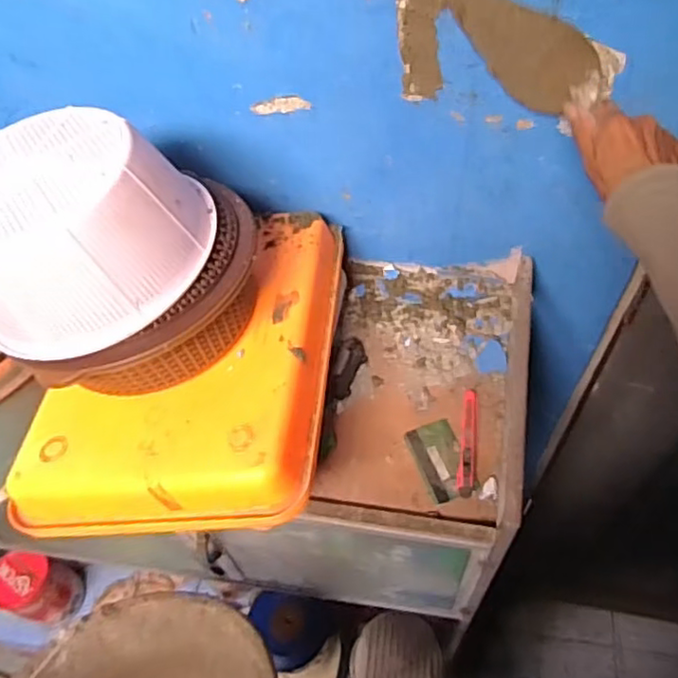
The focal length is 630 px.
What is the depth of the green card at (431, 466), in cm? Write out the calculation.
Opposite edges: (423, 424), (454, 499)
Actual span across the line of sight ~ 8.7 cm
Apparent span = sqrt((454 - 423)**2 + (499 - 424)**2) = 81 px
Distance = focal length * actual span / apparent span = 630 * 8.7 / 81 = 67.7 cm
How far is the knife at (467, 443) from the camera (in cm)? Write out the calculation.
Opposite edges: (469, 389), (465, 497)
Actual span across the line of sight ~ 11.9 cm
Apparent span = sqrt((469 - 465)**2 + (497 - 389)**2) = 108 px
Distance = focal length * actual span / apparent span = 630 * 11.9 / 108 = 69.4 cm
